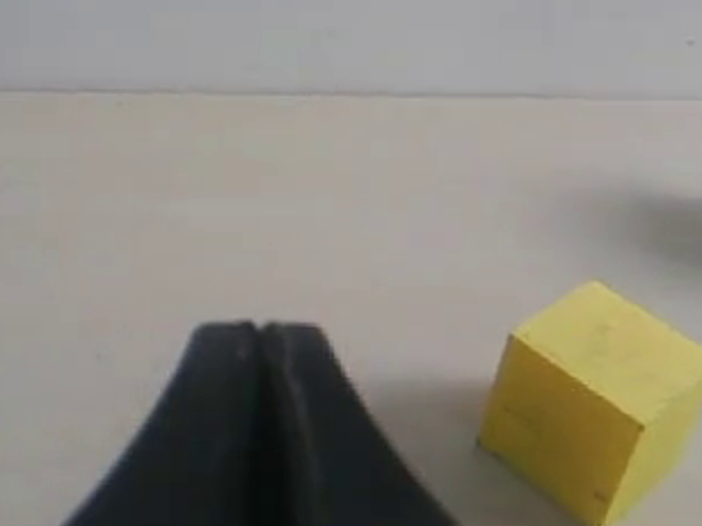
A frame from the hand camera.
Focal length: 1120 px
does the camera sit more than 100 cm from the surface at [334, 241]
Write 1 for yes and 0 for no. 0
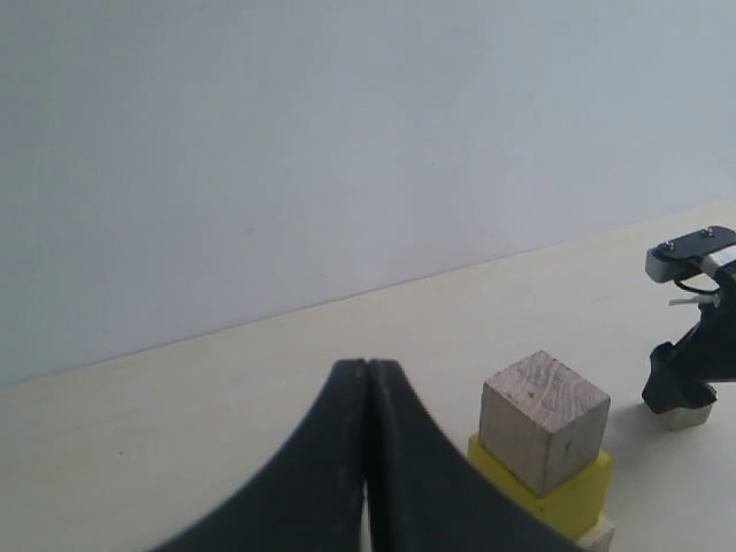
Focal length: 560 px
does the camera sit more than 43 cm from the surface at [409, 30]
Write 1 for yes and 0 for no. 1
